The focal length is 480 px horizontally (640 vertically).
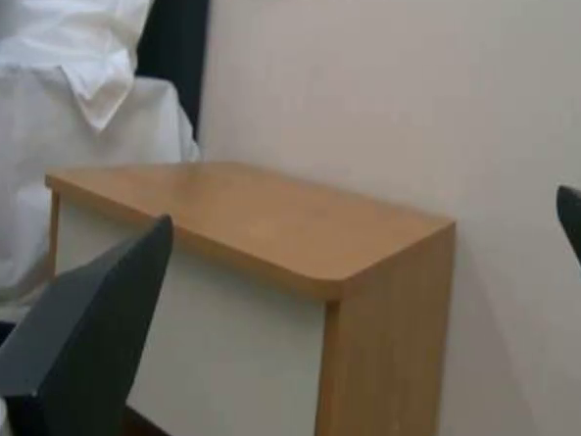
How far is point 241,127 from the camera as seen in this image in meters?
0.849

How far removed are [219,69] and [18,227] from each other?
386mm

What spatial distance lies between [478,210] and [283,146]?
12.88 inches

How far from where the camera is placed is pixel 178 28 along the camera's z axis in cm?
84.5

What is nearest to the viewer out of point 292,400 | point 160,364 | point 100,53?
point 292,400

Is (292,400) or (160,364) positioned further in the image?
(160,364)

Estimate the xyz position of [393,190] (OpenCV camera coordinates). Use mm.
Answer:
(152, -31, 692)

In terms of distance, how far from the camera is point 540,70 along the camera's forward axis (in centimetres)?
56.7

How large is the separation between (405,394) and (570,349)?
22.3 cm

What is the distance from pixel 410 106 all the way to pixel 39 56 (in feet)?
1.723

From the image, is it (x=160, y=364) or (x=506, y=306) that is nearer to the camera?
(x=160, y=364)

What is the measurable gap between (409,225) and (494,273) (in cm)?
14.4

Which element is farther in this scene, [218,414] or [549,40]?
[549,40]

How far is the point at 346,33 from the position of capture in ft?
2.355

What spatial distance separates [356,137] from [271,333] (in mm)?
371

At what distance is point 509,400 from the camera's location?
0.622 meters

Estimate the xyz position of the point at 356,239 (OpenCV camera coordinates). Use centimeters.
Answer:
(6.7, 1.6, 48.1)

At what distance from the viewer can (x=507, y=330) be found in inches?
24.27

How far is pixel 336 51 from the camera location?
2.394 ft

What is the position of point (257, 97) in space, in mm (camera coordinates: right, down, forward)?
(-56, -158, 825)

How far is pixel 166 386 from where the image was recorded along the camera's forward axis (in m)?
0.493

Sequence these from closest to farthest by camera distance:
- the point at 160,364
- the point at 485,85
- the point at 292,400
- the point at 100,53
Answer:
the point at 292,400, the point at 160,364, the point at 485,85, the point at 100,53

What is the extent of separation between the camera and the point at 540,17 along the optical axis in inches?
22.14
